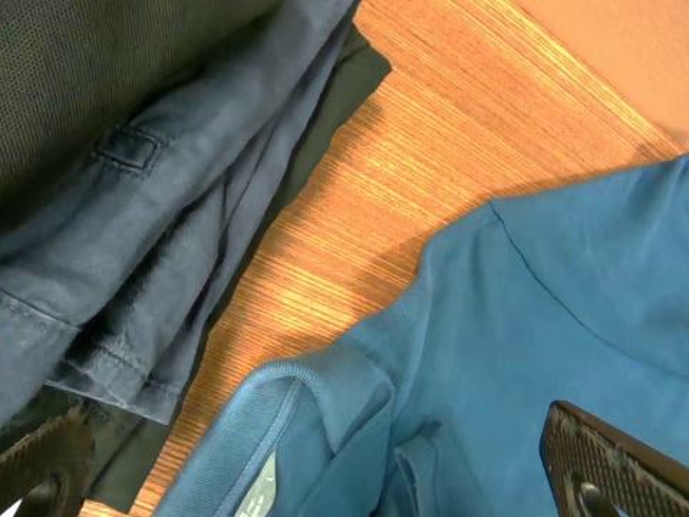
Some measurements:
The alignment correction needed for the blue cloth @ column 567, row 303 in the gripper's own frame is 167 millimeters to the right and 92 millimeters down.
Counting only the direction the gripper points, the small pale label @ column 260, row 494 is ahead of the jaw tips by 86 millimeters.
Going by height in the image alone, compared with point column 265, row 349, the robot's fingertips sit lower.
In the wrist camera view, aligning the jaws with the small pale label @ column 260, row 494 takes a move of 30 millimeters to the left and 136 millimeters down.
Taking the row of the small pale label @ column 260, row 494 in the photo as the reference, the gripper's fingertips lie above it.
